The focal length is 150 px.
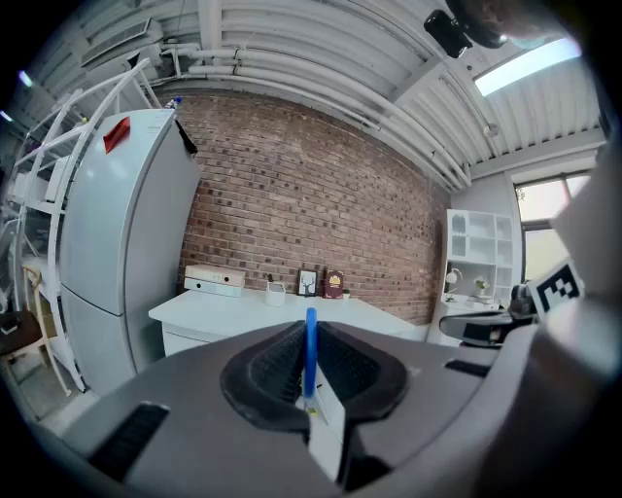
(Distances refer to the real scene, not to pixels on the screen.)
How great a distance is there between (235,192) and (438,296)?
9.338ft

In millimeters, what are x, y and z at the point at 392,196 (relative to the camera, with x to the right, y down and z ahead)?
(923, -587, 1487)

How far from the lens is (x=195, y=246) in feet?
2.921

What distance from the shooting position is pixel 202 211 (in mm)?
910

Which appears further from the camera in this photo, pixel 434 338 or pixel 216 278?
pixel 434 338

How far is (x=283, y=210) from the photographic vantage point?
1.101 meters

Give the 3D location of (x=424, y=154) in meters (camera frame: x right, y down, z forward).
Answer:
(1.655, -1.381, 1.600)

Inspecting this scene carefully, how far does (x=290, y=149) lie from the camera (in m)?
1.133

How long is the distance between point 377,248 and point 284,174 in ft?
3.600

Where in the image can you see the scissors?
[311,349]

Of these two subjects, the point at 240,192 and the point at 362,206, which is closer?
the point at 240,192

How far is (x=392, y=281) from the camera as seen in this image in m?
1.436

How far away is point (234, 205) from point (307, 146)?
84.2 centimetres

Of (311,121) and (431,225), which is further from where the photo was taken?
(431,225)

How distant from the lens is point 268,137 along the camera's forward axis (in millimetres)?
1077

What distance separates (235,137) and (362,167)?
124.6cm

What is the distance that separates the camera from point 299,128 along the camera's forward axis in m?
1.171

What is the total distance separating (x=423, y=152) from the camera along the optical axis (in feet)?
5.203
